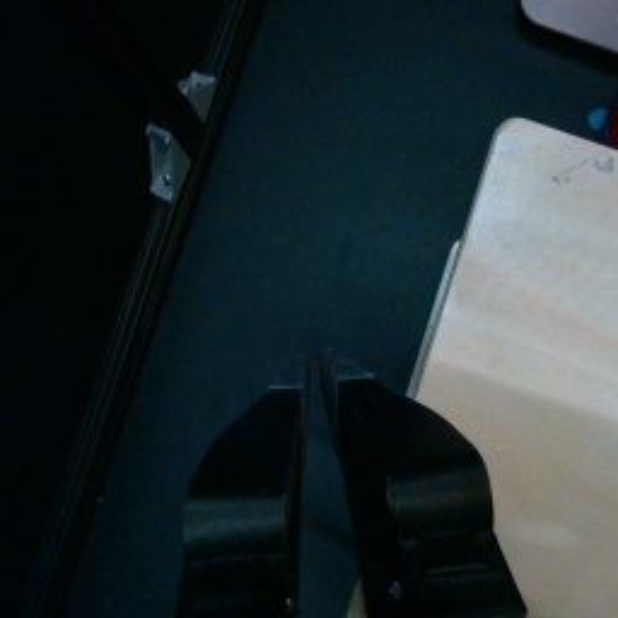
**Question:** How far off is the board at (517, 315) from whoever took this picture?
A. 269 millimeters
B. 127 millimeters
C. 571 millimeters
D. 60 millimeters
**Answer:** B.

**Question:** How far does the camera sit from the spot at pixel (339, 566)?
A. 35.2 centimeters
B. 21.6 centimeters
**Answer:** B.

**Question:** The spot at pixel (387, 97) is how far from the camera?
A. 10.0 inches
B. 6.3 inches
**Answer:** A.

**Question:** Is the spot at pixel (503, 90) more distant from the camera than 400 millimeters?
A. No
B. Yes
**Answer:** A.

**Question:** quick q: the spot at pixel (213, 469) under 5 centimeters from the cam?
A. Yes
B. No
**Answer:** B.

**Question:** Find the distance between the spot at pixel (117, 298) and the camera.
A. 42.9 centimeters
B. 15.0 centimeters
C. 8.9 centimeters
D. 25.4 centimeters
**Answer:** D.

